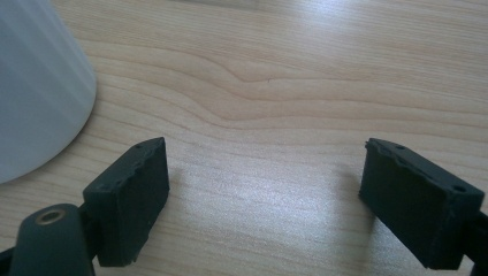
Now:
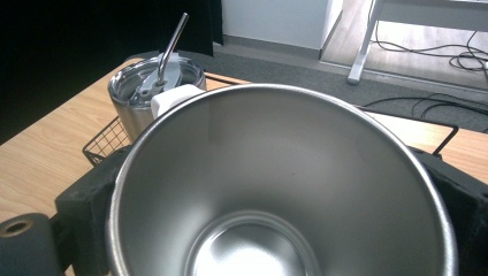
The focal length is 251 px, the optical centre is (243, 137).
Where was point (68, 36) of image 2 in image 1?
out of view
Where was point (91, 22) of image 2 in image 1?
out of view
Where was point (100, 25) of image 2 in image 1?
out of view
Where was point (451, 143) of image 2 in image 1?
out of view
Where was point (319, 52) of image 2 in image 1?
out of view
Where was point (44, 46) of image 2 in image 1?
out of view
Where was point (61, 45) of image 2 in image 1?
out of view
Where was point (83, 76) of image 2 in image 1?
out of view
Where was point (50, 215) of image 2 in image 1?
out of view
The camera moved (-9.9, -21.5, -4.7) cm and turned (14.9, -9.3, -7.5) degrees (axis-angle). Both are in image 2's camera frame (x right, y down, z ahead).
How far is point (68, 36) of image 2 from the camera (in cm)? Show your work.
Same point in image 1: out of view, so can't triangulate
Depth by eye ≈ 110.4 cm
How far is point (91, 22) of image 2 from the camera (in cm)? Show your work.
Same point in image 1: out of view, so can't triangulate
Depth by eye ≈ 118.0 cm
